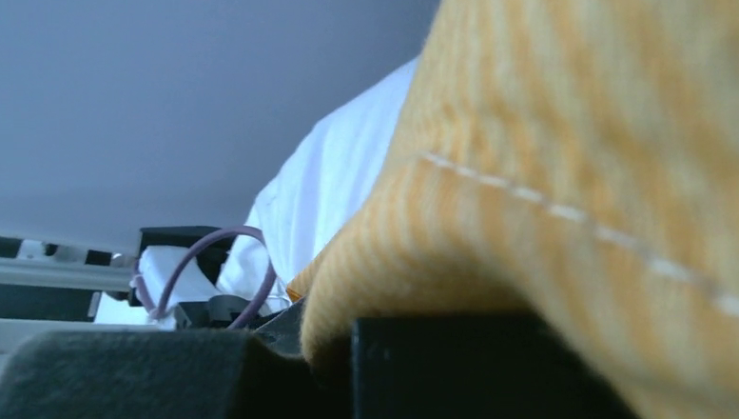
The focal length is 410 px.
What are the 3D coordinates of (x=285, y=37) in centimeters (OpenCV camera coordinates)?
(-11.8, -24.3, 58.4)

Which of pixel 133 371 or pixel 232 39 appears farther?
pixel 232 39

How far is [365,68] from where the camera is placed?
632 millimetres

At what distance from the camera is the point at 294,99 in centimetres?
63.6

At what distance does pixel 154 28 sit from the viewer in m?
0.54

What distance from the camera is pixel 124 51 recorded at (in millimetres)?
551

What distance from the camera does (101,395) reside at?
0.100 feet

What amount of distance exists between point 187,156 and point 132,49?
167mm

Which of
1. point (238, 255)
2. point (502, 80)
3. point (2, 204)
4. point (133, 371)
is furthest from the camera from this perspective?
point (2, 204)

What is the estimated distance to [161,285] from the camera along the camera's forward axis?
0.42 m

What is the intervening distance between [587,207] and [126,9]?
24.90 inches

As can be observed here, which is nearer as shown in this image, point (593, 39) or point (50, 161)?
point (593, 39)

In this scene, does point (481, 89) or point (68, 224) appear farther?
point (68, 224)

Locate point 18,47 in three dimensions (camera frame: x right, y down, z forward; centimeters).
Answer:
(-44.1, -20.4, 52.3)

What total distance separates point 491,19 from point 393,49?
60.2 centimetres

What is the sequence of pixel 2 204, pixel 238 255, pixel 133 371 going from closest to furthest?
pixel 133 371, pixel 238 255, pixel 2 204

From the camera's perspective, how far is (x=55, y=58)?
21.19 inches

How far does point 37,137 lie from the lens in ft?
1.93

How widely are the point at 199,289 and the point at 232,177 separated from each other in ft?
1.02

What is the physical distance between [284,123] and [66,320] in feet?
2.05

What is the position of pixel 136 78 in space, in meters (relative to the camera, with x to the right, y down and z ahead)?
(-0.321, -0.180, 0.572)

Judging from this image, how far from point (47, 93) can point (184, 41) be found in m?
0.20

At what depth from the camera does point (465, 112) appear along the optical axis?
6.4 cm
